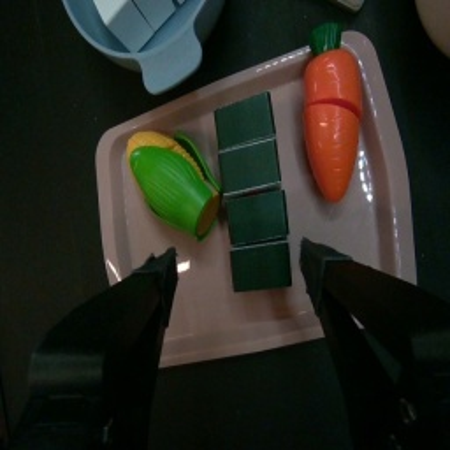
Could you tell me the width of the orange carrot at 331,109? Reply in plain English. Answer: My estimate is 3.4 cm.
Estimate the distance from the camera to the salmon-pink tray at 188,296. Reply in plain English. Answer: About 21.9 cm.
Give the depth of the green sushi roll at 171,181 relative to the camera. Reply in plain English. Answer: Approximately 18.1 cm.
